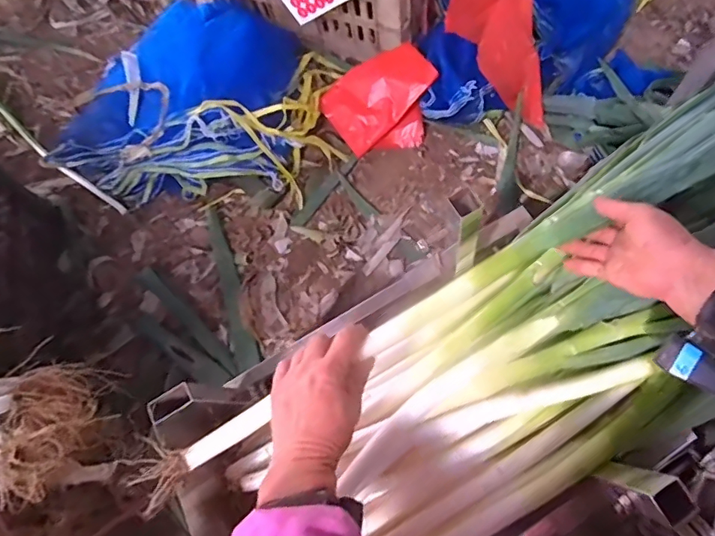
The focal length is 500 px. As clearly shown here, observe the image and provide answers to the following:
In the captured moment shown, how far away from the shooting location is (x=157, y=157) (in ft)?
3.072

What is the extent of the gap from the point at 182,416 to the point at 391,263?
42.7 centimetres

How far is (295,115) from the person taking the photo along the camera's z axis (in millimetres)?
953

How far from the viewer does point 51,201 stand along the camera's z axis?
3.224ft

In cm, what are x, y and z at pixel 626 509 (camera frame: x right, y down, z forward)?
(22.0, 19.6, 39.8)

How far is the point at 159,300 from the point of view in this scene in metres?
0.897

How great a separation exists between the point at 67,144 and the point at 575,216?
978mm

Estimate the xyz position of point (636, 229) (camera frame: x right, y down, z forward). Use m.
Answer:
(0.251, -0.034, 0.414)

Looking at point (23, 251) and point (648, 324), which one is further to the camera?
point (23, 251)

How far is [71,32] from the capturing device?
1.154m

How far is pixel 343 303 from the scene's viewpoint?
0.865 m

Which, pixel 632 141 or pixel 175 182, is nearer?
pixel 632 141

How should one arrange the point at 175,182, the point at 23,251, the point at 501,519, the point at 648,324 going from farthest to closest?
the point at 175,182 → the point at 23,251 → the point at 501,519 → the point at 648,324

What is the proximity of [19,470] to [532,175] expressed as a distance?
2.669ft

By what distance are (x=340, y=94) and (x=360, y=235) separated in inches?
11.19

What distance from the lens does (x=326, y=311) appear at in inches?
33.94

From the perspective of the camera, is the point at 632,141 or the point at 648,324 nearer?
the point at 648,324

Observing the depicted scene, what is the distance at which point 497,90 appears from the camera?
0.873 meters

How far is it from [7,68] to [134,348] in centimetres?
70.4

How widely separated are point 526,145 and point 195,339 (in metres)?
0.689

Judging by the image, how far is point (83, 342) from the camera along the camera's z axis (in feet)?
3.022

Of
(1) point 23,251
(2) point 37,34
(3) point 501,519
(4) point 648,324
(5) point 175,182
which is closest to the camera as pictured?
(4) point 648,324

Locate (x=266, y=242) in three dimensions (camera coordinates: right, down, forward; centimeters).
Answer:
(-15.9, -5.1, 92.8)
